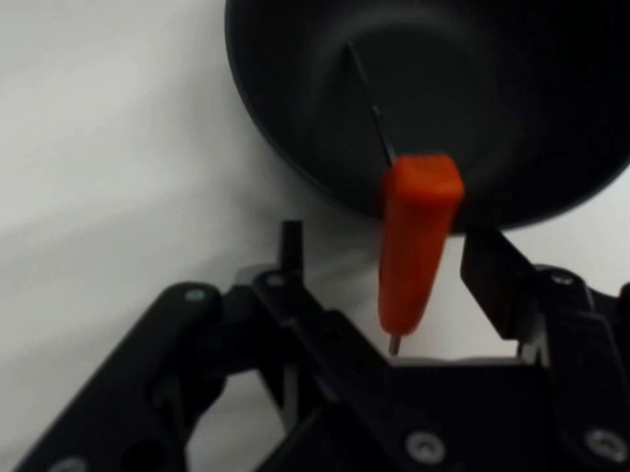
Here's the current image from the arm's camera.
How far does pixel x=52, y=122 lie from the point of view of this shot in m? Round it. Format: JSON -> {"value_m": 0.26}
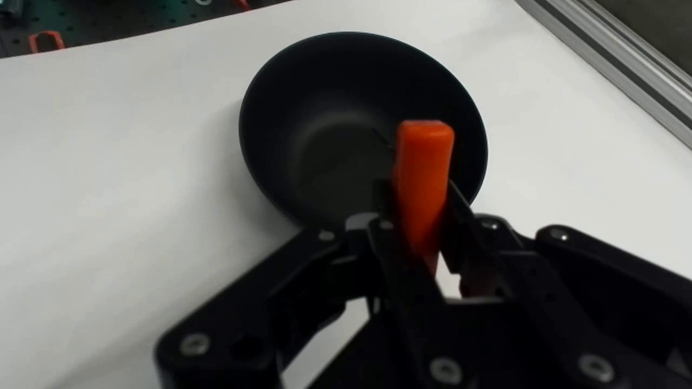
How far does the orange handle at x=424, y=161 lie from the point of view of this shot in m? Round it. Format: JSON -> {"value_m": 0.14}
